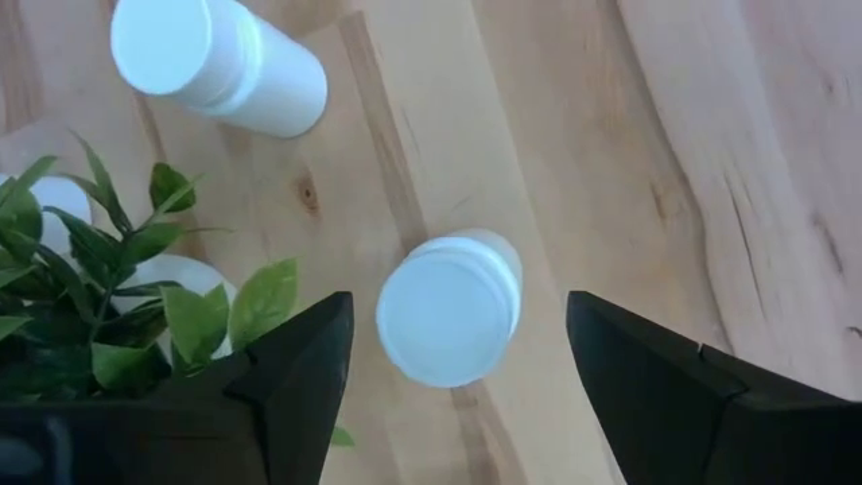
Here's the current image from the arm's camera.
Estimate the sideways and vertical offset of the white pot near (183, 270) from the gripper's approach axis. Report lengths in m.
Left by 0.124 m / down by 0.028 m
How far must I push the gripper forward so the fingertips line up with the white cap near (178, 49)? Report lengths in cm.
4.2 cm
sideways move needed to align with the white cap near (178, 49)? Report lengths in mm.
Left by 83 mm
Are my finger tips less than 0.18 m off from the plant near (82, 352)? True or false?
True
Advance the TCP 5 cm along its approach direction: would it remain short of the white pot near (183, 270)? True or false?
True
